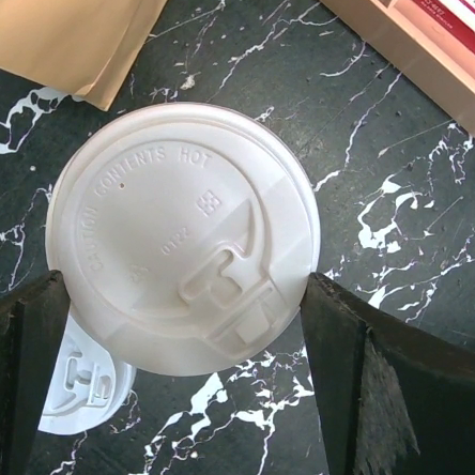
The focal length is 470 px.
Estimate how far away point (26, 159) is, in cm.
26.7
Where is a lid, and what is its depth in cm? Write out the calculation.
Location: (181, 238)
Edge pixels: (128, 115), (244, 360)
Apparent span = sqrt((244 - 128)**2 + (360 - 115)**2) = 271 px
True span ~ 8.4 cm
Distance = focal length * true span / apparent span = 470 * 8.4 / 271 = 14.6 cm
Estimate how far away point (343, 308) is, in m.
0.108
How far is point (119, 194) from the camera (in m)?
0.142
